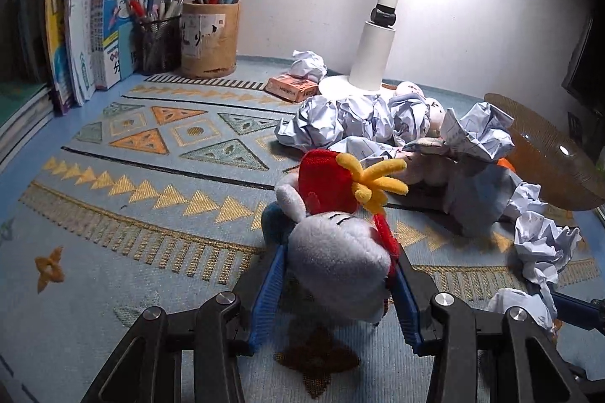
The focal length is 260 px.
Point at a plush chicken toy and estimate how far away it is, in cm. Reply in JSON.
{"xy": [339, 255], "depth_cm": 9.3}
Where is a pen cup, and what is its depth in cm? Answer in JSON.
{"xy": [209, 28], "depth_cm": 28.9}
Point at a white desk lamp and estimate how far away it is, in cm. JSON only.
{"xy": [368, 69], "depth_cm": 34.8}
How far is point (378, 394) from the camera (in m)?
0.102
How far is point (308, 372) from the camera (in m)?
0.107
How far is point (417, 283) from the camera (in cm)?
8.6
